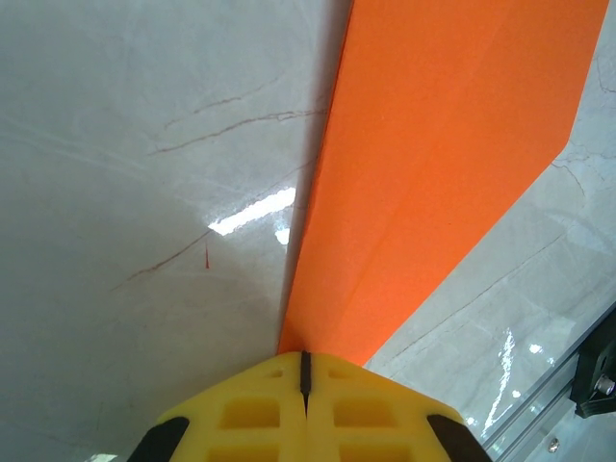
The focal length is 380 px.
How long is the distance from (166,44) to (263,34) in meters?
0.016

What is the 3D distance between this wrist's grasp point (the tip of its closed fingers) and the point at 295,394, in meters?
0.023

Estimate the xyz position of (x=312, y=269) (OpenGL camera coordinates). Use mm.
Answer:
(2, -8, -85)

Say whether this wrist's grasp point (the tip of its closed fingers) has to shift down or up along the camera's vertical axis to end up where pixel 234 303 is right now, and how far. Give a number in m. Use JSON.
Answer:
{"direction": "up", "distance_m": 0.020}

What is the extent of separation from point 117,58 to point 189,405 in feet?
0.190

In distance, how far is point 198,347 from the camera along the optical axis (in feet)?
0.251

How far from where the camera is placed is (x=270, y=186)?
74 millimetres

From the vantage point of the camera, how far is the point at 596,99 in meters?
0.138

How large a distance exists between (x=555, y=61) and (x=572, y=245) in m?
0.093

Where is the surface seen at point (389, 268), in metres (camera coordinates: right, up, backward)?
(0.023, -0.009, -0.100)

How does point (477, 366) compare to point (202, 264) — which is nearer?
point (202, 264)

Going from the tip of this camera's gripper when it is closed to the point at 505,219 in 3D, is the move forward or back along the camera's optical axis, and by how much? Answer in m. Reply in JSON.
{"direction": "forward", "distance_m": 0.036}

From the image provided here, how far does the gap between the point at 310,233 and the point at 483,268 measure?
80 millimetres

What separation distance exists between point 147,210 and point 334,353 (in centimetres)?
6.1

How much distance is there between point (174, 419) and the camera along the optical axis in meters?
0.063

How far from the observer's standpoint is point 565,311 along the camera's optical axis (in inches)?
7.64

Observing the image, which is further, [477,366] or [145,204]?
[477,366]

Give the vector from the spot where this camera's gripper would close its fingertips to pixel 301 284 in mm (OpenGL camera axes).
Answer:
(-1, 23, 8)

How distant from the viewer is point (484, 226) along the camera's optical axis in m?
0.122

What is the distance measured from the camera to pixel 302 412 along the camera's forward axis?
6.5 centimetres

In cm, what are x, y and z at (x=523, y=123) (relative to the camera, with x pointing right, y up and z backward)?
(6.8, 3.4, -11.6)

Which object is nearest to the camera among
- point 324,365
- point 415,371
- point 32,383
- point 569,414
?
point 32,383

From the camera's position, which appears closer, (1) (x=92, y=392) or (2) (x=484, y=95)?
(1) (x=92, y=392)

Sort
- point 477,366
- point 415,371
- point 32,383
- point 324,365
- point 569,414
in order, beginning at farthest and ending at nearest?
1. point 569,414
2. point 477,366
3. point 415,371
4. point 324,365
5. point 32,383

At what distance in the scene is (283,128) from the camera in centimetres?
7.1

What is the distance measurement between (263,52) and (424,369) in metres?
0.114

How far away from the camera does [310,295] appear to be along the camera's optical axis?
0.087 meters
